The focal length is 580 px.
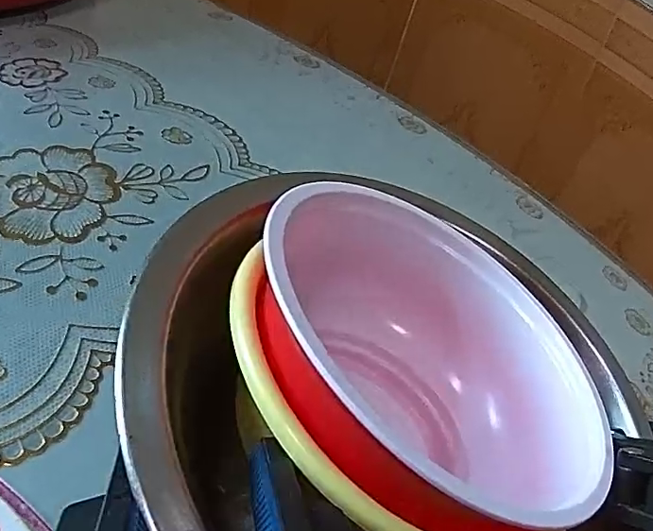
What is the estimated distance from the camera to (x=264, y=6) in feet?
4.651

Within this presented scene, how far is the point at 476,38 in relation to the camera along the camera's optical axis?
113.1 cm

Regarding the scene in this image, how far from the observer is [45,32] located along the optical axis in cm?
46.7

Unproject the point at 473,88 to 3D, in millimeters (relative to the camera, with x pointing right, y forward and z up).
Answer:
(327, 1183, 375)

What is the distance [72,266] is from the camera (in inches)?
10.61

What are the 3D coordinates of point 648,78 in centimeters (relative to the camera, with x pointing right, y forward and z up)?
(62.1, 93.2, 34.7)

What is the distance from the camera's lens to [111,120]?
379 mm

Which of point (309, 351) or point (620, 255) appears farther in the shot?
point (620, 255)

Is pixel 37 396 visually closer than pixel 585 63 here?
Yes

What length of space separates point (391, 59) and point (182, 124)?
38.55 inches

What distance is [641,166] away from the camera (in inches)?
39.74

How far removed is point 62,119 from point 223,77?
16.2 centimetres

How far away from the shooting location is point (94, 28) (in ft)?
1.631

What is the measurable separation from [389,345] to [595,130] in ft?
3.421

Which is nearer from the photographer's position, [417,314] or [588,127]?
[417,314]

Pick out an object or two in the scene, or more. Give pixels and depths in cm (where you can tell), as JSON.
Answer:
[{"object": "steel bowl", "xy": [165, 324], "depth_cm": 12.2}, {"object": "yellow bowl", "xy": [250, 371]}]

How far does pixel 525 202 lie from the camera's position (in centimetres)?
48.0

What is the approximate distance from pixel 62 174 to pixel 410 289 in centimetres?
23.1
